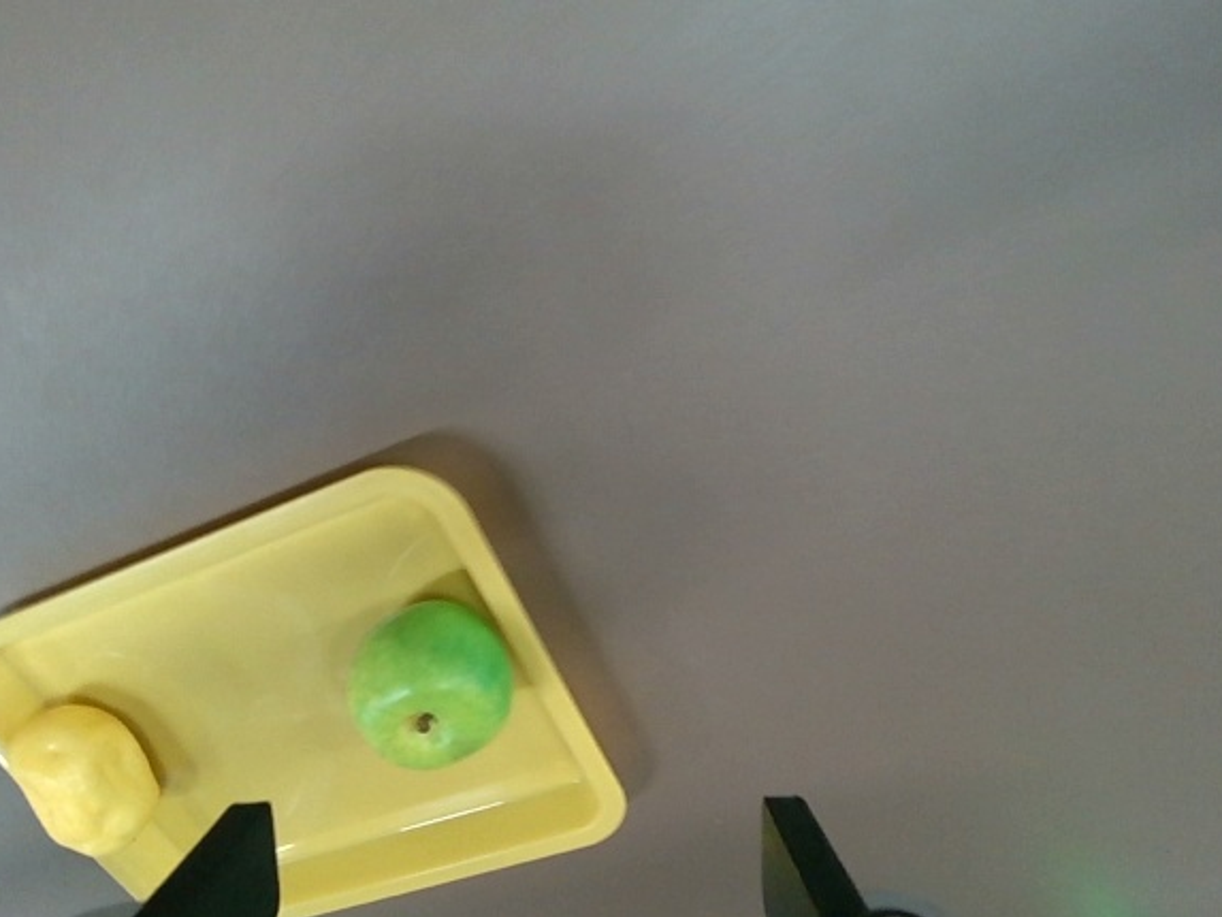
Input: would the apple at pixel <429, 687> be more than 37mm across
Yes or no?
Output: Yes.
Input: What is the true length of the pale yellow potato, not its size in pixels? A rough figure will do.
Output: Around 86mm.
